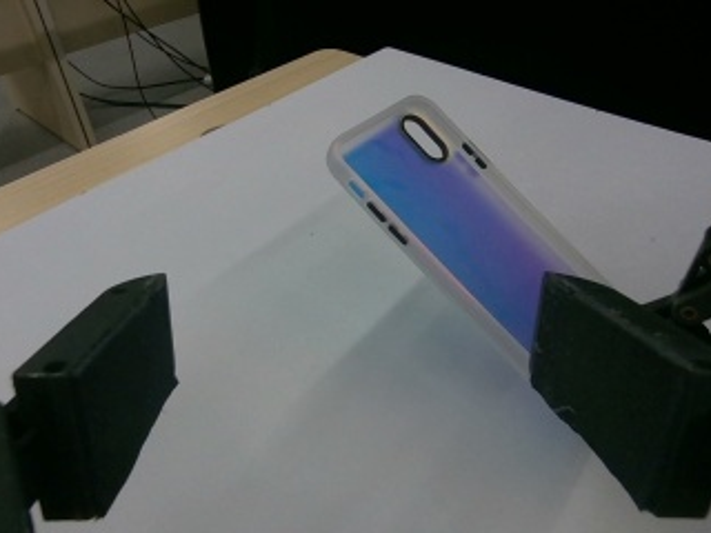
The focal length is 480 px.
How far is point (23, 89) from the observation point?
5.482 ft

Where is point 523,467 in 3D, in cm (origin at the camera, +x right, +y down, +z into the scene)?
(7.7, 9.3, 22.8)

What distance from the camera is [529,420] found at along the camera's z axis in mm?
246

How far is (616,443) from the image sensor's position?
3.15 inches

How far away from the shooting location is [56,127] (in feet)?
5.441

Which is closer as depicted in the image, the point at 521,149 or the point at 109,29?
the point at 521,149

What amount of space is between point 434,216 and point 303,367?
0.107 m

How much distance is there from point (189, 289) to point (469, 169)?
0.586 feet

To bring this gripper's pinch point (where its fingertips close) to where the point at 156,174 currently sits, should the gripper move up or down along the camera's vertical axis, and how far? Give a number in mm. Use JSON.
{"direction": "up", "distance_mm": 83}

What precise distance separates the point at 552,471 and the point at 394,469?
0.072m

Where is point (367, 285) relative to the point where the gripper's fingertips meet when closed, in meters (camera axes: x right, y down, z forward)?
(0.007, 0.004, 0.191)

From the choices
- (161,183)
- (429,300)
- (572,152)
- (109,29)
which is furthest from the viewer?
(109,29)

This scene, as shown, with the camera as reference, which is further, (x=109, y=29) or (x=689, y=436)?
(x=109, y=29)

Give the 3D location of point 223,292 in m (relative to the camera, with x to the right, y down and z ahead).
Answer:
(-0.082, 0.016, 0.293)

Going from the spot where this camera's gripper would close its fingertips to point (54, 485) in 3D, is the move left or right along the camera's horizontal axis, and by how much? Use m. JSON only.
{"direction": "left", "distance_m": 0.043}

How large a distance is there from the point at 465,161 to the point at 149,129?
14.25 inches

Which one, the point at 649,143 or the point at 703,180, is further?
the point at 649,143

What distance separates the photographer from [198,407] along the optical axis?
237 mm

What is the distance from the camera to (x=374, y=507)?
0.210 metres

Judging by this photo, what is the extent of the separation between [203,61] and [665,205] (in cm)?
176.8

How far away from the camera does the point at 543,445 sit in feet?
0.776

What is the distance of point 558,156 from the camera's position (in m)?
0.421

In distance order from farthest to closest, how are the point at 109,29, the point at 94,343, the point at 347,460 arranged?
1. the point at 109,29
2. the point at 347,460
3. the point at 94,343

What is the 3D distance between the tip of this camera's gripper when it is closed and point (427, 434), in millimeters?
147

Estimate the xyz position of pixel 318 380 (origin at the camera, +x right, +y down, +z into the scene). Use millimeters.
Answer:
(-20, 60, 254)

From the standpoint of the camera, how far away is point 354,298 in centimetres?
29.7

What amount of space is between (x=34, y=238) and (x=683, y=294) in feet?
1.212
